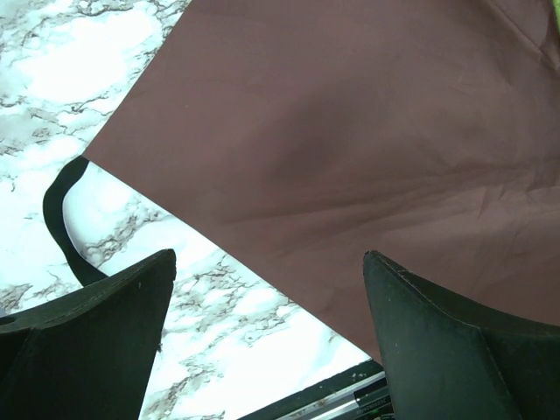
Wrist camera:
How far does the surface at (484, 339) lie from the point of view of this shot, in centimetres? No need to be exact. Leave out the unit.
6
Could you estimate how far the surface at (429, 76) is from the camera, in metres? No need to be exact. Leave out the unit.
0.26
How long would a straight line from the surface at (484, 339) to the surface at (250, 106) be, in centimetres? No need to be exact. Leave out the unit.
23
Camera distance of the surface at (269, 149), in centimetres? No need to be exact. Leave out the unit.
27
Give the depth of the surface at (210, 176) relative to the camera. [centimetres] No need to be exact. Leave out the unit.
28
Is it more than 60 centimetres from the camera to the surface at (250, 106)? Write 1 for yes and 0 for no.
0
